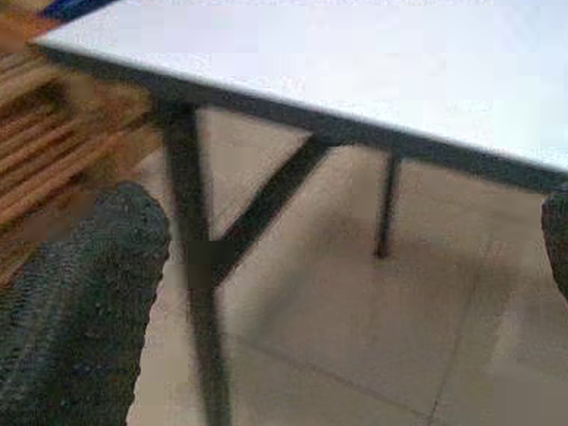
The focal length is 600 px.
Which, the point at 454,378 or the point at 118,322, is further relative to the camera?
the point at 454,378

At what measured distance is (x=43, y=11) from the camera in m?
0.990

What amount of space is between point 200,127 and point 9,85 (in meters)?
0.525

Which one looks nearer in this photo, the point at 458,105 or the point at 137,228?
the point at 137,228

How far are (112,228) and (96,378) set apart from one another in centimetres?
2.1

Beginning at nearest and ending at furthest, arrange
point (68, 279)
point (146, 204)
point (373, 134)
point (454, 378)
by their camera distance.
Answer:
1. point (68, 279)
2. point (146, 204)
3. point (373, 134)
4. point (454, 378)

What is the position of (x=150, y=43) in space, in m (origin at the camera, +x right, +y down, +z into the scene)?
(-0.086, -0.109, 0.381)

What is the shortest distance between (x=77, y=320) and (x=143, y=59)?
0.315 metres

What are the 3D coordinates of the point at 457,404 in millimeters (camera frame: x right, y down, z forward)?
(262, 289, 915)

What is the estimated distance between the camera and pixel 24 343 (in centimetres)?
6.5

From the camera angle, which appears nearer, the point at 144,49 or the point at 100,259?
the point at 100,259

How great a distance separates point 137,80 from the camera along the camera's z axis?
36.1cm

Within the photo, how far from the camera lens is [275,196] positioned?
570mm

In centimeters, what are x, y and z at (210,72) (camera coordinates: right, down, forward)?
(-4.3, -8.2, 34.7)

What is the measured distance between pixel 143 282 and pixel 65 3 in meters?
1.068

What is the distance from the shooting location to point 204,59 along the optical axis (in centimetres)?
36.0

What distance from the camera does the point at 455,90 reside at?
32.4 centimetres

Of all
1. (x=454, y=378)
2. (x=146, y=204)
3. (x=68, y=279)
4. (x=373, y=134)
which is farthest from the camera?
(x=454, y=378)

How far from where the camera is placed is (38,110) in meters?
1.020

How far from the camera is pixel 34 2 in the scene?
3.314ft

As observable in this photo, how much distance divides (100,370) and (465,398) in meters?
0.934

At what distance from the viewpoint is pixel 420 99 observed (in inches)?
12.49

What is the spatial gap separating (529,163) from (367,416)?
0.713 meters
